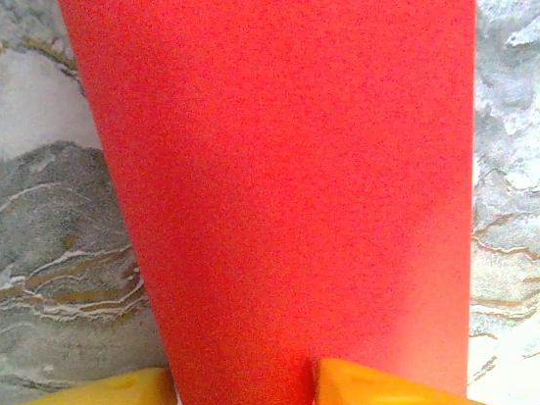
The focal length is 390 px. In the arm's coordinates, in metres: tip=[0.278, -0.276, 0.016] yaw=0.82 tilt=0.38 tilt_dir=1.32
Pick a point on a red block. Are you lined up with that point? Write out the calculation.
Red block: at (288, 139)
Going straight down, the gripper lands at: (236, 380)
Error right in the image ≈ 0.010 m
Error up in the image ≈ 0.056 m
Image right, in the arm's axes = (cos(yaw), sin(yaw)) = (cos(0.82), sin(0.82)) = (0.682, 0.731)
Image up, in the arm's axes = (-sin(yaw), cos(yaw)) = (-0.731, 0.682)
Move = error right × image right + error up × image up = 0.010 × (0.682, 0.731) + 0.056 × (-0.731, 0.682) = (-0.034, 0.046) m
New position = tip + move = (0.278, -0.276) + (-0.034, 0.046) = (0.244, -0.230) m
Distance to move = √((-0.034)² + 0.046²) = 0.057 m
Lined up (within 0.02 m)? 0.057 ≥ 0.02, so no
